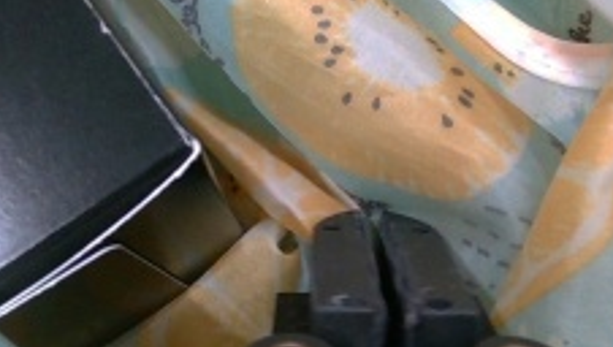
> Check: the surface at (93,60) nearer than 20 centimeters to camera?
yes
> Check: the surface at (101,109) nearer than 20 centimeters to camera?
yes
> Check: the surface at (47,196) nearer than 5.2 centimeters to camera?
no
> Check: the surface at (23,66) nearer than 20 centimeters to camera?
yes
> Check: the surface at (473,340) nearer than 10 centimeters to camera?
yes
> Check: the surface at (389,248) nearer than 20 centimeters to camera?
yes
